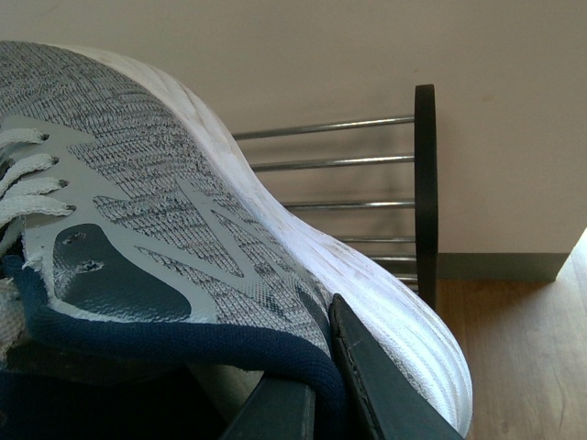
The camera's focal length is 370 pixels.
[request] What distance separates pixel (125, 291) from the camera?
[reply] Estimated at 68 mm.
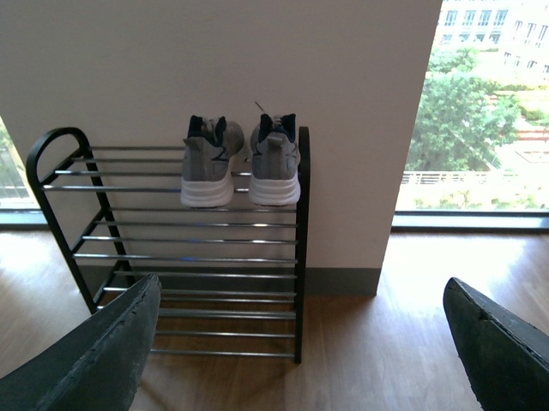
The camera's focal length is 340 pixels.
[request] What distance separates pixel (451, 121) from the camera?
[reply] Estimated at 1178 mm.
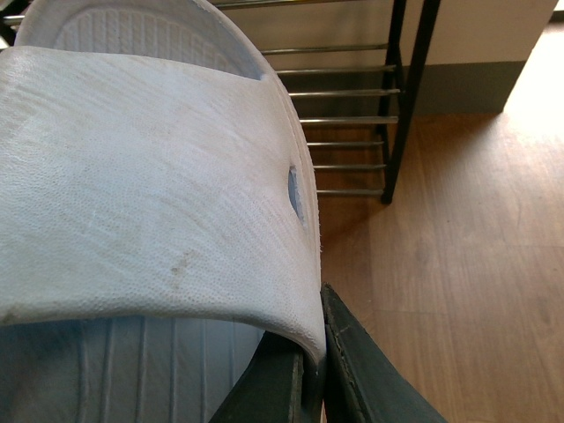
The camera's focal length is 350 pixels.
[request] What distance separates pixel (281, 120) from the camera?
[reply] Estimated at 97 mm.
